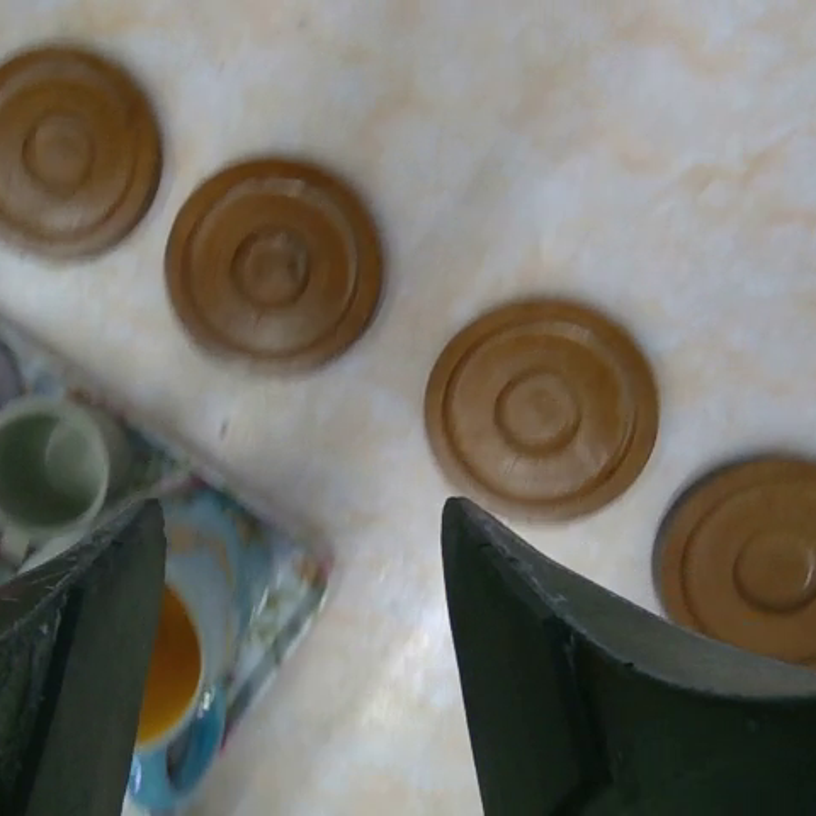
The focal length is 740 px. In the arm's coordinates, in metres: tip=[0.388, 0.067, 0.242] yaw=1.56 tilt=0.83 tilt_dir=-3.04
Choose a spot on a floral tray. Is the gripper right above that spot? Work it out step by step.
Floral tray: pixel (272, 570)
Where the gripper would land: (366, 432)
Offset right in the image ≈ -0.048 m
Offset up in the image ≈ -0.072 m
Image right, in the arm's axes = (cos(yaw), sin(yaw)) = (cos(1.56), sin(1.56)) = (0.011, 1.000)
Image up, in the arm's axes = (-sin(yaw), cos(yaw)) = (-1.000, 0.011)
Move = offset right × image right + offset up × image up = -0.048 × (0.011, 1.000) + (-0.072) × (-1.000, 0.011) = (0.071, -0.049) m
New position = tip + move = (0.388, 0.067) + (0.071, -0.049) = (0.459, 0.018) m
Distance to move = √(0.071² + (-0.049)²) = 0.086 m
Lined up (within 0.02 m)? 0.086 ≥ 0.02, so no
